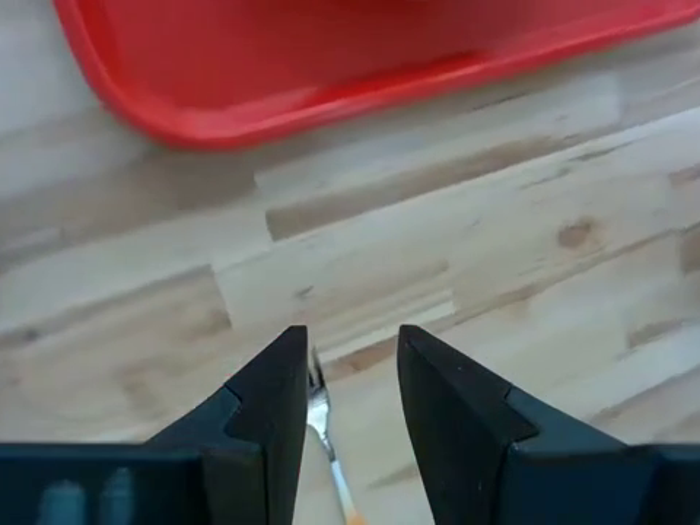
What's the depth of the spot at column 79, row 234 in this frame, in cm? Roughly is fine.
approx. 26 cm
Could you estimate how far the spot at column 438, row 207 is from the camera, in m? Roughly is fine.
approx. 0.33 m
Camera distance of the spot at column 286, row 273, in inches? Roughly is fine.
approx. 12 in
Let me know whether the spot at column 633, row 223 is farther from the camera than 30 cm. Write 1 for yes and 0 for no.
1
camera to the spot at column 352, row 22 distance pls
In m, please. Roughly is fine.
approx. 0.29 m
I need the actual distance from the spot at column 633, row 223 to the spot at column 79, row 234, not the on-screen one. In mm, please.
approx. 401 mm
